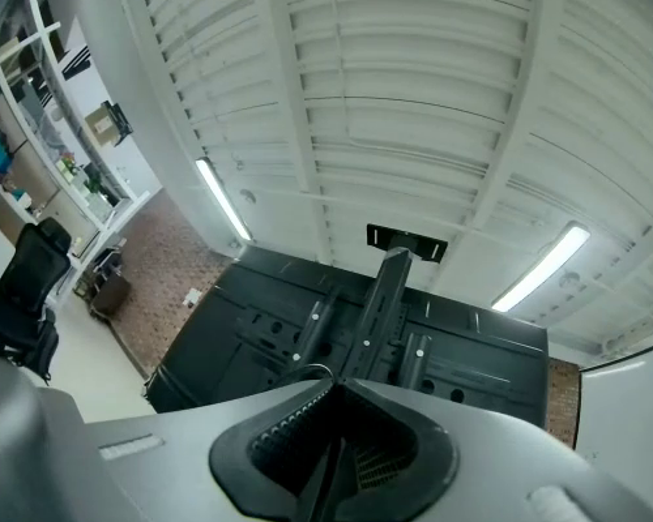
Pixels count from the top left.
**Question:** Taking 7 m as the threshold, is point x=214, y=278 beyond it from the camera? Answer yes or no.
**Answer:** No

**Question:** In this picture, how far from the camera is point x=210, y=221?
**Answer:** 3.15 m

**Question:** Estimate the extra distance from the camera to point x=274, y=236 compared with point x=419, y=154.
**Answer:** 1.50 m

**Question:** Please tell me the depth of point x=230, y=312 as seen from the camera.
**Answer:** 0.60 m

**Question:** distance camera point x=304, y=167
**Answer:** 1.67 m

**Question:** Can you estimate how far point x=210, y=221 is from point x=230, y=312?
**Answer:** 3.17 m

**Question:** Give the depth of point x=281, y=140 relative to the camera.
**Answer:** 1.70 m

**Question:** Point x=304, y=167 to point x=274, y=236, how far?
**Answer:** 1.34 m

